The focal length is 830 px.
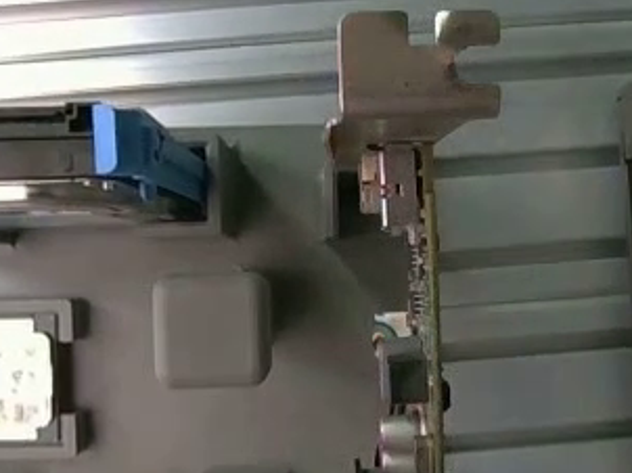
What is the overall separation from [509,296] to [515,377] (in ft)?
0.117

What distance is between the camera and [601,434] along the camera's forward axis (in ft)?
1.144

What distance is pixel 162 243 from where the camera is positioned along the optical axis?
353mm

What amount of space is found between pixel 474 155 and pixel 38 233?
0.188 meters

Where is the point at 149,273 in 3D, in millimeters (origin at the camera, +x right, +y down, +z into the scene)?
(-70, 16, 353)

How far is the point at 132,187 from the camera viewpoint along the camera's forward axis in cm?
22.1

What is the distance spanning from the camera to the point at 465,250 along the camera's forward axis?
1.161 ft

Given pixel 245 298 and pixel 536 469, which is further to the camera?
pixel 536 469

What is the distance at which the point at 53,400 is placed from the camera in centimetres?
33.7

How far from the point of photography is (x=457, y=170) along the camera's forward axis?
355 mm

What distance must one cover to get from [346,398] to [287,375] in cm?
2.7

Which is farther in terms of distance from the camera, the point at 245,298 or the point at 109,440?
the point at 109,440

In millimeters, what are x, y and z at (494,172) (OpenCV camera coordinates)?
(77, -27, 354)

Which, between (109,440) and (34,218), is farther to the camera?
(109,440)

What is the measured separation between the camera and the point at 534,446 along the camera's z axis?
350mm

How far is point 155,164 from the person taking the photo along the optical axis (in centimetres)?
22.6

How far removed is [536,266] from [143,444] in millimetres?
185
